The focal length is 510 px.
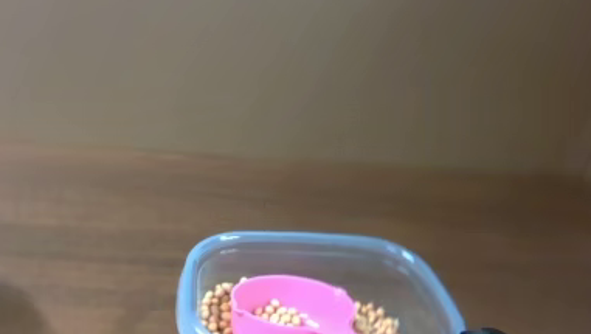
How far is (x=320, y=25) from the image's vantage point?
0.583 metres

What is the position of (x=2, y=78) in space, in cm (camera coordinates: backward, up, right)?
(-54.6, 10.4, -34.2)

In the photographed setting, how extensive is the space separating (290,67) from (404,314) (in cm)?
34.1

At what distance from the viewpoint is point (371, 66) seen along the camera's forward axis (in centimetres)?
61.6

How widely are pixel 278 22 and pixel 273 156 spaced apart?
0.548 feet

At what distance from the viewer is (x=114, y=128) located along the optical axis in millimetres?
595

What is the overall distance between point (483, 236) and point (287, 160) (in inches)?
9.43

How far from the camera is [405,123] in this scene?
0.656m

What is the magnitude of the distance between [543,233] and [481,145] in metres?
0.159

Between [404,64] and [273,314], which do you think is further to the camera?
[404,64]

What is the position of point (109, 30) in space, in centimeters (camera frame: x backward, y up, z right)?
(-54.5, 15.4, -21.0)

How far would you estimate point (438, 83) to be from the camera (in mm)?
639

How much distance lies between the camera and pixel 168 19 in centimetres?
55.1

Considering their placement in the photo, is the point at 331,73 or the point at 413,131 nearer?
the point at 331,73

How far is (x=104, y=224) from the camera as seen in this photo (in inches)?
17.84

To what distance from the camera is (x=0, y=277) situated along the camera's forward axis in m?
0.367

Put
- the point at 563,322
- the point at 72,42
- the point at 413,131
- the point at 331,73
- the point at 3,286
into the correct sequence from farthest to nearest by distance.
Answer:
the point at 413,131 → the point at 331,73 → the point at 72,42 → the point at 563,322 → the point at 3,286

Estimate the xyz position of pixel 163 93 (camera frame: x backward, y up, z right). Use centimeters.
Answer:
(-58.7, 8.7, -15.8)

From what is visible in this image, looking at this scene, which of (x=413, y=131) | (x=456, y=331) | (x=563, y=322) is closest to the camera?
(x=456, y=331)

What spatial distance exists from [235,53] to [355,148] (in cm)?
19.8

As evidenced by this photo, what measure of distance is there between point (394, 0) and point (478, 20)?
4.11 inches

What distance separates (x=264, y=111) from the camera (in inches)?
24.34

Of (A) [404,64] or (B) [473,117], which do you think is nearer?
(A) [404,64]
